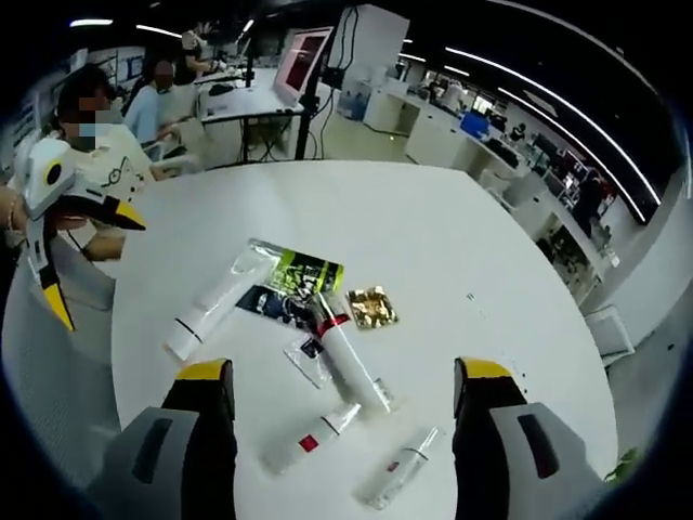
Of the spot at [191, 156] and the spot at [308, 190], nearest the camera position is the spot at [308, 190].
As far as I can tell, the spot at [383, 436] is 8.3 inches from the camera.
From the lens, the spot at [191, 286] is about 10.8 inches away.
In camera coordinates, the spot at [389, 189] has a depth of 22.5 inches.
